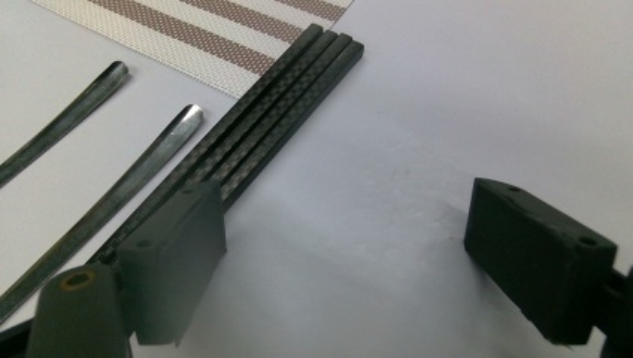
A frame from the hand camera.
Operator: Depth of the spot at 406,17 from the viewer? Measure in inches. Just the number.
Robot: 6.0
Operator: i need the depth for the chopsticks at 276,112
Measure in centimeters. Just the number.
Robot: 12.1
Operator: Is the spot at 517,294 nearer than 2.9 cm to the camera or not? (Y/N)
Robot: N
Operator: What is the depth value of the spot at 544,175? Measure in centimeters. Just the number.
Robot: 11.2
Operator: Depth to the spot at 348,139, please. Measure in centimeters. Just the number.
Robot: 12.0
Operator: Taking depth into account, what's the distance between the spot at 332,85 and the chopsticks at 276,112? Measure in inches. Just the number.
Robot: 1.0
